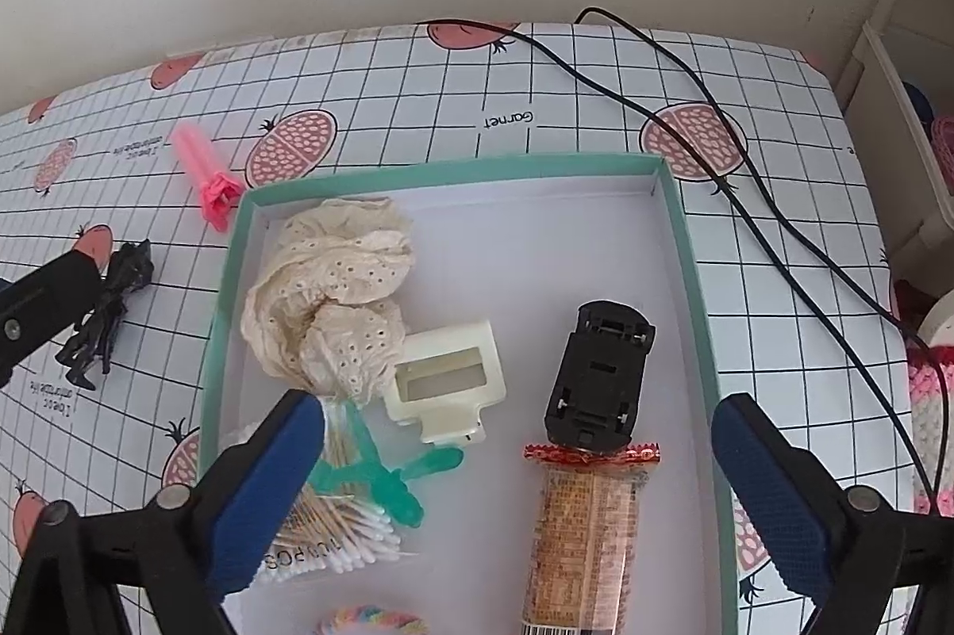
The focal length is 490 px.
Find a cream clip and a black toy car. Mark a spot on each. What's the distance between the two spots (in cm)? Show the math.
Cream clip: at (450, 385), depth ≈ 19.3 cm
Black toy car: at (601, 373), depth ≈ 19.0 cm
Offset across the image ≈ 6.1 cm
Depth offset = 19.3 - 19.0 = 0.3 cm
Total distance = √(offset across the image² + depth offset²) = √(6.1² + 0.3²) = 6.1 cm
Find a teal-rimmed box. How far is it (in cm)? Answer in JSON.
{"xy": [688, 250], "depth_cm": 21.2}
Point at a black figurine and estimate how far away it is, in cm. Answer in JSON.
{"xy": [109, 314], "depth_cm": 22.4}
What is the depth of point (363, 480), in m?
0.178
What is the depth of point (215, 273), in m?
0.257
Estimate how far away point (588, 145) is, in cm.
27.9
